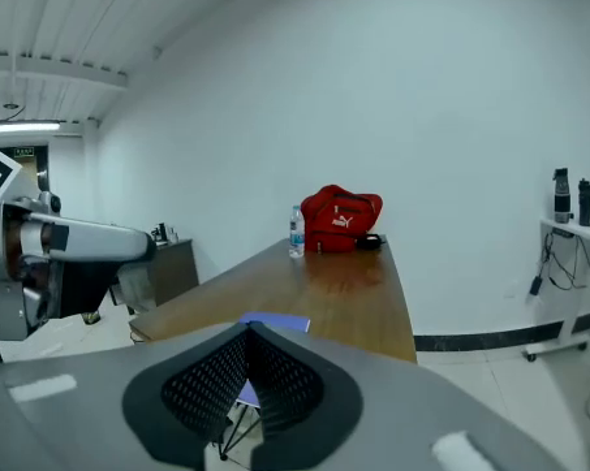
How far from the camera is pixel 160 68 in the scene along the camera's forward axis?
1294mm

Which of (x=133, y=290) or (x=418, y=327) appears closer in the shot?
(x=418, y=327)

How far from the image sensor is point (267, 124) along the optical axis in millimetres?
1101

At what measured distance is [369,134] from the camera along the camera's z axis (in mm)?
933

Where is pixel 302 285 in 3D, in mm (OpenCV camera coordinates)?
(25, 144, 563)

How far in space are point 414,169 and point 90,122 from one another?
171.64 inches

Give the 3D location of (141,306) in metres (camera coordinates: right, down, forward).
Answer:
(-1.353, 0.663, 1.374)

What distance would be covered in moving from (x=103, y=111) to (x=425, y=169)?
13.267 ft

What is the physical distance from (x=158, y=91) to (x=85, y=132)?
7.142 ft

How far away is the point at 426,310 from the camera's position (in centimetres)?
100.8

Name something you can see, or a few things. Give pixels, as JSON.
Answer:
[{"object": "notebook", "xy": [276, 323]}]

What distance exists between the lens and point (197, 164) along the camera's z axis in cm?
135.6

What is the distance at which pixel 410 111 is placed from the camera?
834 mm

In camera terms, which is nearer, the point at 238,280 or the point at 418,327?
the point at 238,280

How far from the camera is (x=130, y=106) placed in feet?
5.12

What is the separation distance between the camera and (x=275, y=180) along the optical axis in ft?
3.82

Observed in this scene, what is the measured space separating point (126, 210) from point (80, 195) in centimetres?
159.5

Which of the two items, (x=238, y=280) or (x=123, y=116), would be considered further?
(x=123, y=116)
